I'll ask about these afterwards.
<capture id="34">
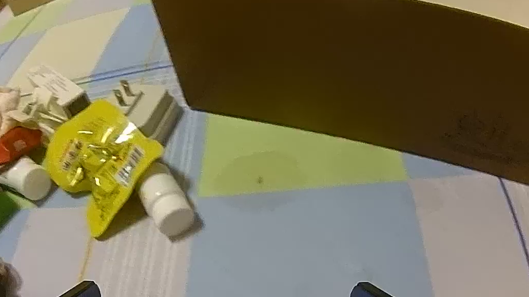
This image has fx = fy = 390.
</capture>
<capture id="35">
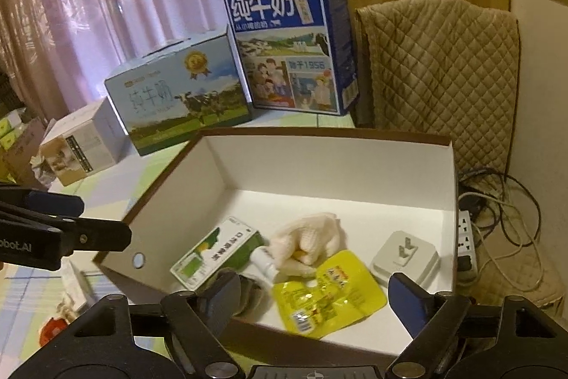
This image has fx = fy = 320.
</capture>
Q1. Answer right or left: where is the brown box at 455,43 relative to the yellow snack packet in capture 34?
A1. right

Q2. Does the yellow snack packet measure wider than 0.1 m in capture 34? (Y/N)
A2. N

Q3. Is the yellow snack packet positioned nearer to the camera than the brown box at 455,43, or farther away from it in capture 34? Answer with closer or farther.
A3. farther

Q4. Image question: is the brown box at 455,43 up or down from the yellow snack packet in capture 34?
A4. up

